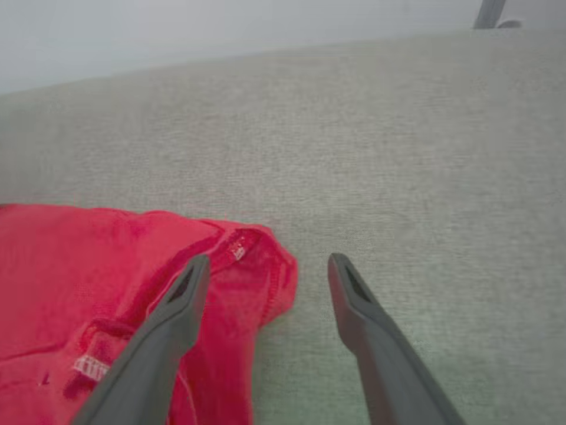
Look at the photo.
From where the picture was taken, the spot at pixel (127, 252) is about 166 millimetres away.
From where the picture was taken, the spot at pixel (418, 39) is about 284 millimetres away.
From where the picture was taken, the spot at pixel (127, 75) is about 309 millimetres away.
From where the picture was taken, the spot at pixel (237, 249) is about 147 millimetres away.
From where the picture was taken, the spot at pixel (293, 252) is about 165 millimetres away.
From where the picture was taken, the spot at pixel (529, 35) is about 280 millimetres away.
